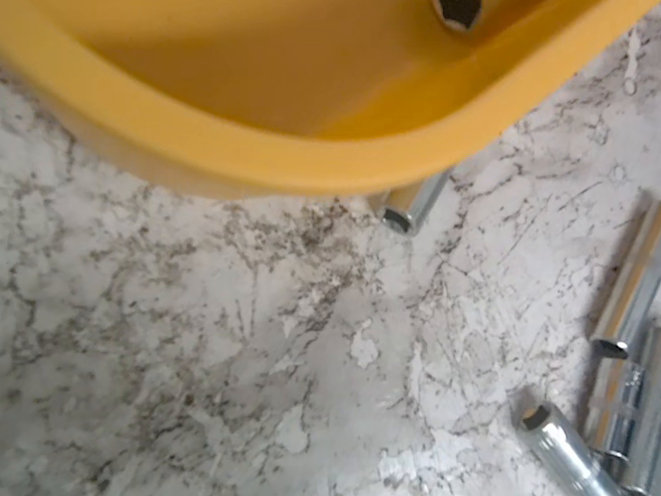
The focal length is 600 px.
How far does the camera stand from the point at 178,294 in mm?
126

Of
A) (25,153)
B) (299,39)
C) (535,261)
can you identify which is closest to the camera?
(25,153)

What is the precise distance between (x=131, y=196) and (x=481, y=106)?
0.075 meters

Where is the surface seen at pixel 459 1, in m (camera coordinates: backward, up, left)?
(-0.146, 0.054, -0.031)

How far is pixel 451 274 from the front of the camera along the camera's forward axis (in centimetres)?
15.0

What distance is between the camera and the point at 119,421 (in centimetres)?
11.9

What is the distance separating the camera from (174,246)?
0.416 ft

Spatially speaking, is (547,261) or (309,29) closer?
(309,29)

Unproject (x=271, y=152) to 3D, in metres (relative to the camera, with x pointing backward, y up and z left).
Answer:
(-0.069, 0.010, 0.006)

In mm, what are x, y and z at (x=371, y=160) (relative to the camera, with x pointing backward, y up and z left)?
(-73, 9, -5)

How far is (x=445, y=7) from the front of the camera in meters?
0.150

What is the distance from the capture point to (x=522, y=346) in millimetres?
156

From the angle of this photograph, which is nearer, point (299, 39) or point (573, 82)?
point (299, 39)

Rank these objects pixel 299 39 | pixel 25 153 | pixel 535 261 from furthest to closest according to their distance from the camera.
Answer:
pixel 535 261 → pixel 299 39 → pixel 25 153

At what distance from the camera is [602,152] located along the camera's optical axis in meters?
0.173

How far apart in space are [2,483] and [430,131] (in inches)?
3.81

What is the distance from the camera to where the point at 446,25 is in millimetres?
151

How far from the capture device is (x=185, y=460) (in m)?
0.122

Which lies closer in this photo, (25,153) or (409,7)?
(25,153)

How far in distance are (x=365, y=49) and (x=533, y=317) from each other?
0.078m

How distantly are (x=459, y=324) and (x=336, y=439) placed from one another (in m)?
0.042

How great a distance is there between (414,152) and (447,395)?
0.087 metres
